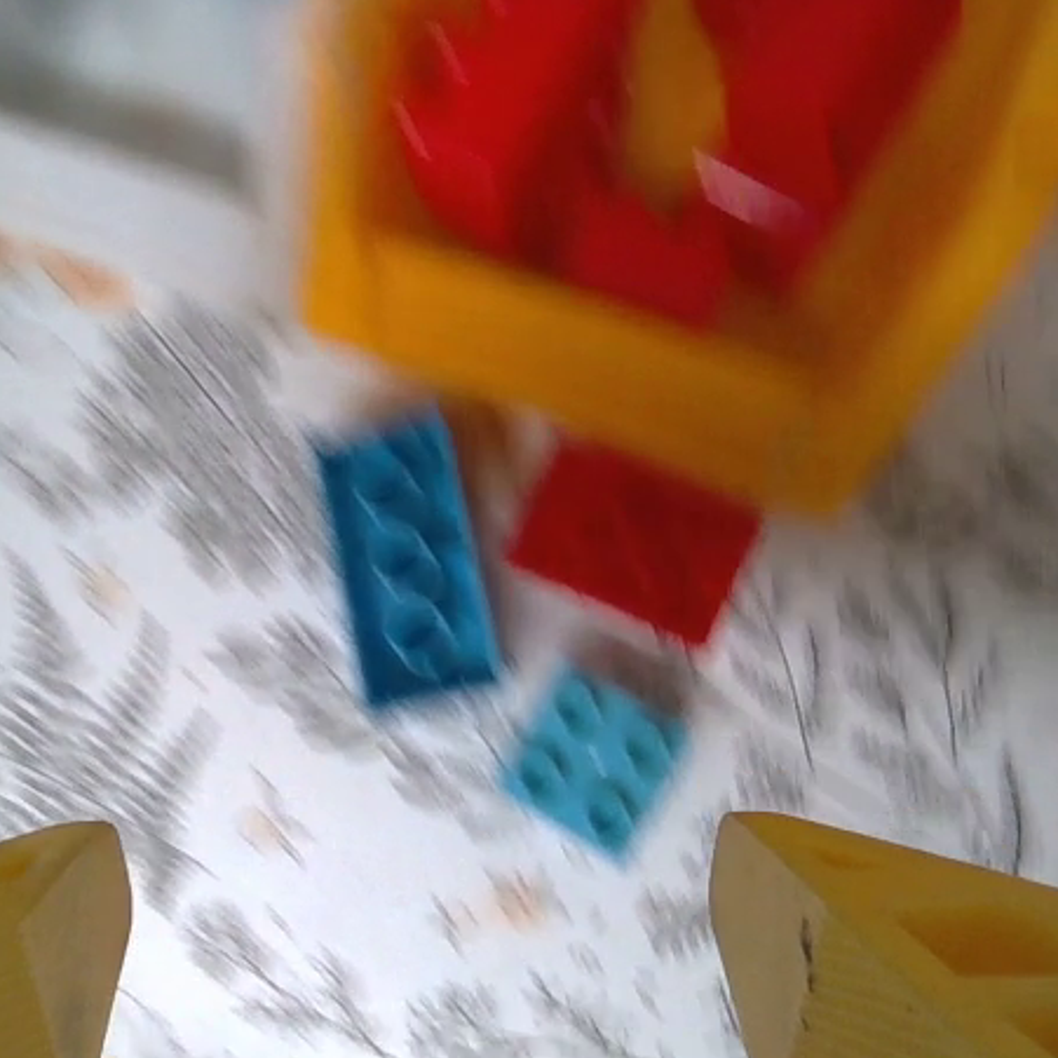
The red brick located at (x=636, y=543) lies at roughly 19.5 centimetres from the camera.
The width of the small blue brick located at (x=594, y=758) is 3.1 centimetres.
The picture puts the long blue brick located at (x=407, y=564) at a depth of 20.4 centimetres.
